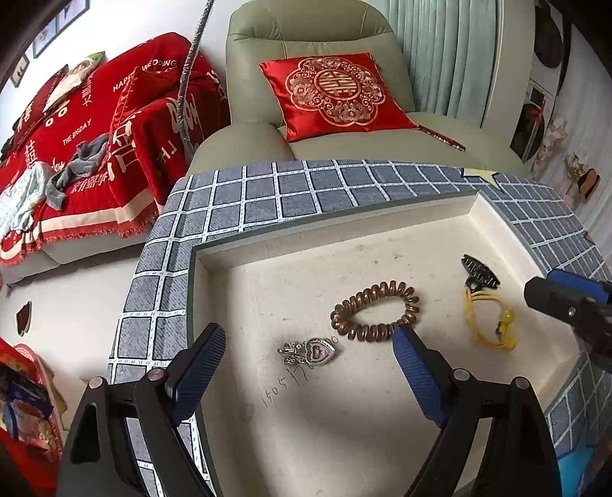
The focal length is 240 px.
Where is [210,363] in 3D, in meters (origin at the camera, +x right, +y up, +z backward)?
(-0.042, -0.044, -0.090)

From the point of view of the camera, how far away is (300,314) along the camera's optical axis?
16.2 centimetres

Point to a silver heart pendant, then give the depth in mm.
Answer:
(311, 351), 141 mm

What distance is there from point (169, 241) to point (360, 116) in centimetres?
62.0

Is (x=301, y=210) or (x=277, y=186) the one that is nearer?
(x=301, y=210)

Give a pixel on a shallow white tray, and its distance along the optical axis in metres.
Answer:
[344, 226], 0.191 metres

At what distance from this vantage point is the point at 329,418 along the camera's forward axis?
11.7 cm

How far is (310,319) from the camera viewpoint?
0.524ft

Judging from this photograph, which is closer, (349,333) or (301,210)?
(349,333)

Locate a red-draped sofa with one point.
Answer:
(76, 121)

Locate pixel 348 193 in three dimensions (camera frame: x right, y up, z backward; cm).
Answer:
(4.4, 7.6, -25.3)

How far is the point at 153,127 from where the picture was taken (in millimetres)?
460

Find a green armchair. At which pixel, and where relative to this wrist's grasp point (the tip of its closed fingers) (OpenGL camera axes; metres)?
(344, 145), offset (0.090, 0.325, -0.407)

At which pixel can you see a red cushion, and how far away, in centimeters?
(337, 96), 56.5 centimeters

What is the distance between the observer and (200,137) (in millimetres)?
810

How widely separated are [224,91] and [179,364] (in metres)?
1.317

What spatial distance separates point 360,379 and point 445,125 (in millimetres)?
853

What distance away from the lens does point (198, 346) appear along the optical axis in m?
0.085

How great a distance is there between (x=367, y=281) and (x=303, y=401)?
0.099m

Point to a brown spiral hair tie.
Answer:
(377, 333)

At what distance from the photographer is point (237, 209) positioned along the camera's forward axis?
24.3 centimetres

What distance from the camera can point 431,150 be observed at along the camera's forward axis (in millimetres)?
504

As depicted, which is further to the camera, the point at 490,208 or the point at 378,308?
the point at 490,208
